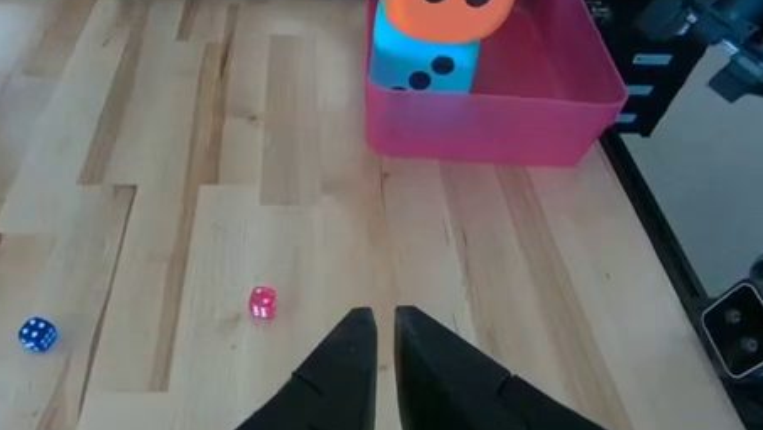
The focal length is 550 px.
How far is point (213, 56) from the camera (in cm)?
49.5
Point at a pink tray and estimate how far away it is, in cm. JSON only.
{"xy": [543, 105], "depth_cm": 36.9}
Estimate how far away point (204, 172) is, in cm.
40.2
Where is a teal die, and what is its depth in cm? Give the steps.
Position in the image: (416, 64)
Endpoints: (372, 39), (477, 62)
Span in the image = sqrt((477 - 372)^2 + (62 - 39)^2) = 107 px
Real span ≈ 7.8 cm
Distance from the camera = focal length * real span / span in the image = 550 * 7.8 / 107 = 40.1 cm
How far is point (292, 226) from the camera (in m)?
0.375
